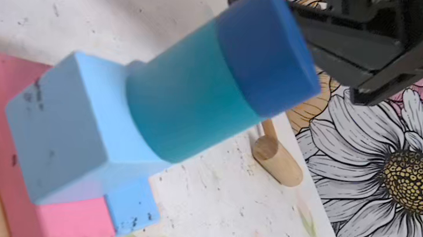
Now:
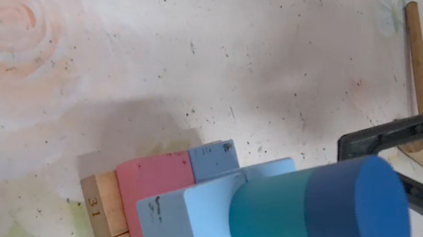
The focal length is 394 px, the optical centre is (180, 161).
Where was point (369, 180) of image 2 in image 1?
[278, 1]
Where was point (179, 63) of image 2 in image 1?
[42, 19]
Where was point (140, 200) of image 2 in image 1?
[5, 103]
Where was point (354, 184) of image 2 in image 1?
out of view
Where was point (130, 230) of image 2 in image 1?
out of view
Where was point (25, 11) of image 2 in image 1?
out of view
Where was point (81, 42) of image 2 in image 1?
out of view
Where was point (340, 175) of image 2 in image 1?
out of view
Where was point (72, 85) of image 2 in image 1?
out of view
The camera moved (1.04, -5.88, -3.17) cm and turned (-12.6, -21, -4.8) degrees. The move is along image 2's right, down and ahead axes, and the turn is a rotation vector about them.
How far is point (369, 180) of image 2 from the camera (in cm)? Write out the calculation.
Same point in image 1: (278, 1)
Lens distortion: small, but non-square pixels can throw off triangulation
Estimated depth ≈ 10.6 cm
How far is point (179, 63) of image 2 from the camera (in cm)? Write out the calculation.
Same point in image 1: (42, 19)
Lens distortion: small, but non-square pixels can throw off triangulation
Estimated depth ≈ 21.5 cm
